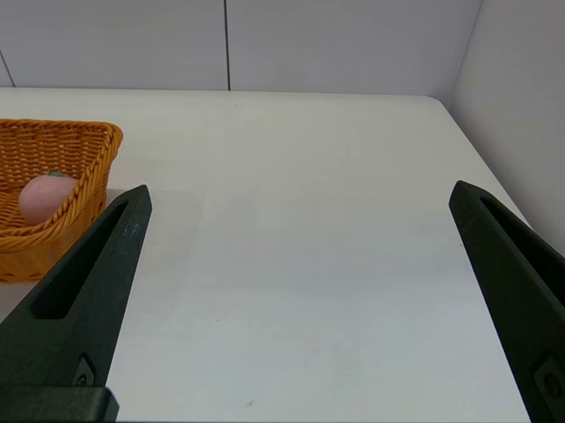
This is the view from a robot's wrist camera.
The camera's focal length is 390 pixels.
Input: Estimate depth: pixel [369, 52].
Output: approx. 63.3 cm
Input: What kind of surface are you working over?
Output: A smooth white tabletop
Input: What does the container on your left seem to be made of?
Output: Woven wicker or a similar material
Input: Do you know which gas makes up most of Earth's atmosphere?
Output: Nitrogen
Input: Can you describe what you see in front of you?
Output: I see a mostly empty white table with pale panels behind it and to the right. On the left is an orange-brown basket with a pink, rounded object inside. Two dark gripper fingers reach in from the left and right sides of the view.
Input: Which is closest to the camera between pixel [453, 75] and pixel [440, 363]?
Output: pixel [440, 363]
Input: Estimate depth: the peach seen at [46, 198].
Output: approx. 35.0 cm
